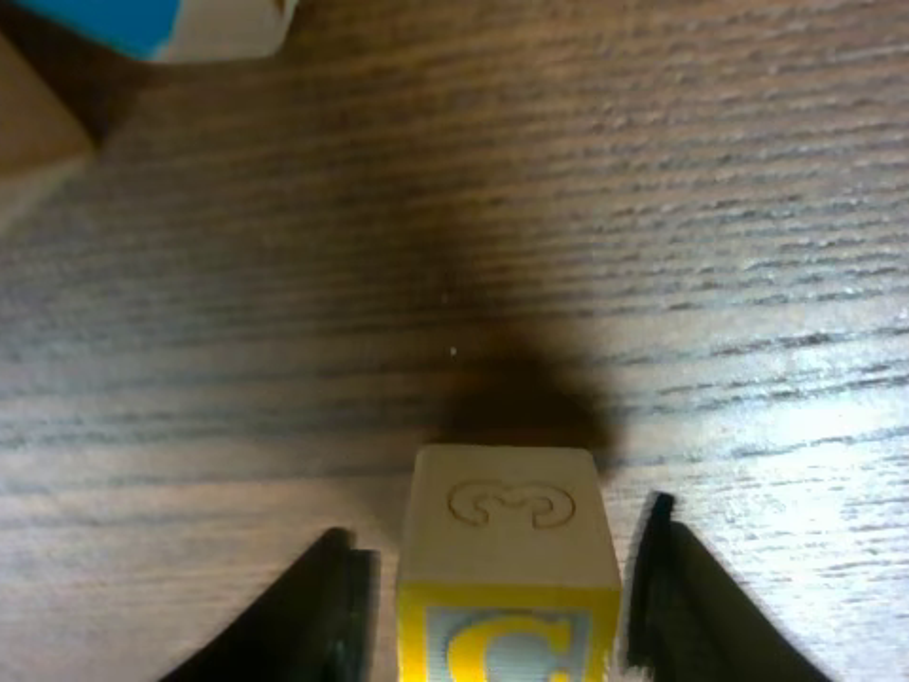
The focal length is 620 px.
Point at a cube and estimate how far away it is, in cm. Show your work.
Pixel: (506, 588)
Endpoints: (400, 563), (616, 563)
Size in pixels = 616 − 400 = 216 px
True size ≈ 2.9 cm
Depth = focal length × true size ÷ size in pixels = 620 × 2.9 ÷ 216 = 8.3 cm
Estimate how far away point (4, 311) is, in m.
0.098
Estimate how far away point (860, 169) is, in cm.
8.3
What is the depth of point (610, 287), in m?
0.093
